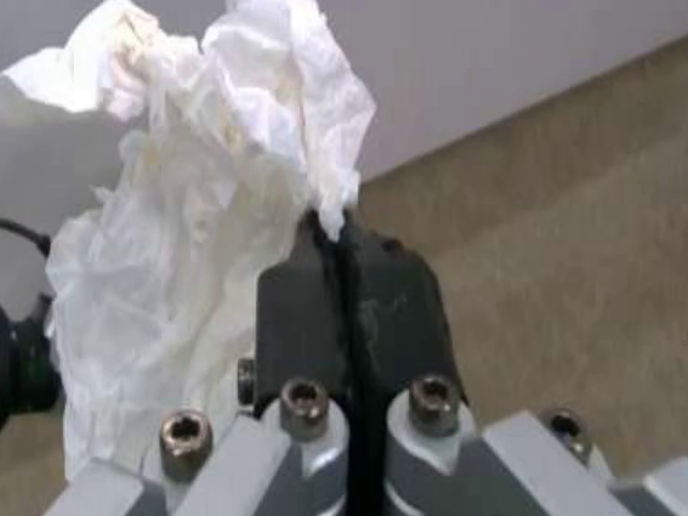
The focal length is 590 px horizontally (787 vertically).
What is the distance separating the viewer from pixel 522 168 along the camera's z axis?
97.2cm

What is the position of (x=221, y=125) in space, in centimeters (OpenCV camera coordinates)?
(-2.9, -2.3, 13.7)

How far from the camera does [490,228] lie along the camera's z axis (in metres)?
0.905

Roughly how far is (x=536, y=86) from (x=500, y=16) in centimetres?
14.9

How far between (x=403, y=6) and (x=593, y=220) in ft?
1.212

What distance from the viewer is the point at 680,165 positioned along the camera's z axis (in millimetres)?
966

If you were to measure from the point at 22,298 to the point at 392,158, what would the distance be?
55.3cm

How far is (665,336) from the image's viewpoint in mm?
799

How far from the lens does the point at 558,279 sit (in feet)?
2.798

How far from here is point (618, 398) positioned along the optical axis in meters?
0.753

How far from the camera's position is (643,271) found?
858 mm

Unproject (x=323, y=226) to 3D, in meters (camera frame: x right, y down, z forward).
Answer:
(-0.005, -0.005, 0.132)

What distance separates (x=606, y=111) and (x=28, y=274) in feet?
3.027

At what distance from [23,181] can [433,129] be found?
1.940ft

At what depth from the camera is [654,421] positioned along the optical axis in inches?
29.02

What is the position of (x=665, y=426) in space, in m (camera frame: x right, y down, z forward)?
(0.372, 0.147, 0.733)

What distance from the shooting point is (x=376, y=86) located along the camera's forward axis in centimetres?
84.7
